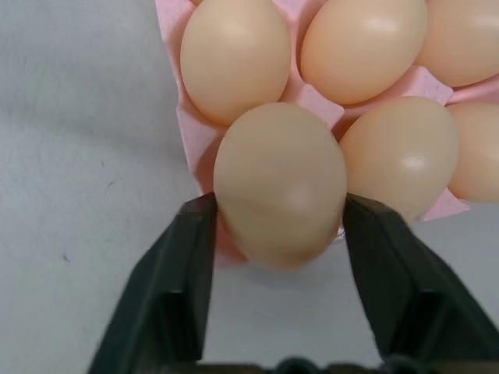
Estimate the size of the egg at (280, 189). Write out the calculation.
Physical span ≈ 5.0 cm
Edge pixels: (280, 103), (280, 268)
Apparent span = 268 − 103 = 165 px
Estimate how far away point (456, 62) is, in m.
0.108
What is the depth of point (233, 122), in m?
0.094
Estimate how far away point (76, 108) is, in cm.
12.4
